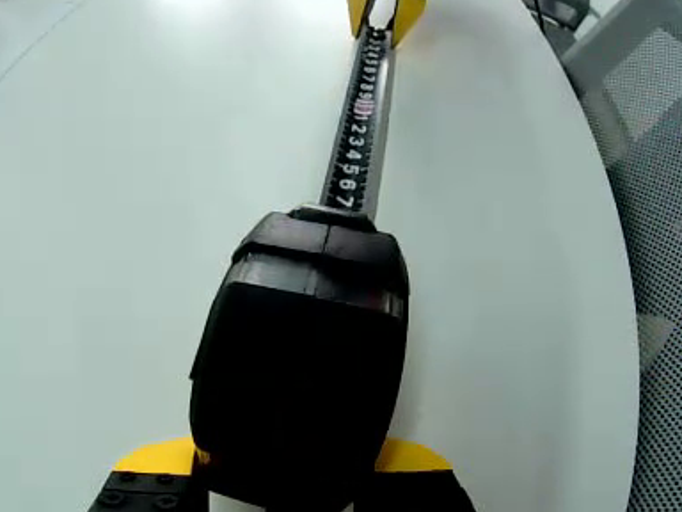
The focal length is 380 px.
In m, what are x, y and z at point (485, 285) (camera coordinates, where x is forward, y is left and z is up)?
(0.181, -0.074, -0.014)

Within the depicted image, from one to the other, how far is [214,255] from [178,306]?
1.22 inches

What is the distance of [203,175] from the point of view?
0.199 meters

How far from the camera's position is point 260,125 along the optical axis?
0.724ft

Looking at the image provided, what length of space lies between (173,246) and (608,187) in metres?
0.296

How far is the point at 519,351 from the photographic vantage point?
0.167 metres

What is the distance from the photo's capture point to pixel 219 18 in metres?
0.293

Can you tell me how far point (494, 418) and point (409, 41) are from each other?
290 mm

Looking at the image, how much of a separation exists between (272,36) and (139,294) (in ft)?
0.784

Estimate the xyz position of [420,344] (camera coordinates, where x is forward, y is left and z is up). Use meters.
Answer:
(0.165, -0.036, -0.039)

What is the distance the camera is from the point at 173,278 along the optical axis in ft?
0.554

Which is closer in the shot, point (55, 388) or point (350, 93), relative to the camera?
point (55, 388)

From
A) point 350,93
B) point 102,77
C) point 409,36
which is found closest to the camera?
point 350,93

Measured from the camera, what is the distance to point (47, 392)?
0.133 meters

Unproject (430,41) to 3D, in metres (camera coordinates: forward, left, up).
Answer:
(0.289, -0.085, 0.189)

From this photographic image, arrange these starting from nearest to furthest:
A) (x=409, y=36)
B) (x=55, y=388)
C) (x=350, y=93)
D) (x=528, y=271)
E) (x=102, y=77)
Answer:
(x=55, y=388) → (x=528, y=271) → (x=350, y=93) → (x=102, y=77) → (x=409, y=36)

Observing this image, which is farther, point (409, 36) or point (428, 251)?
point (409, 36)

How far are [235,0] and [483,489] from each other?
44.5 centimetres

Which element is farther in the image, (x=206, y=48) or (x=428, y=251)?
(x=206, y=48)

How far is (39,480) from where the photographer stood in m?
0.111

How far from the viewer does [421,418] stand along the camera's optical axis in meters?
0.150

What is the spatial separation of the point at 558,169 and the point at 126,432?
298 millimetres

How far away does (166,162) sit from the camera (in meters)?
0.202
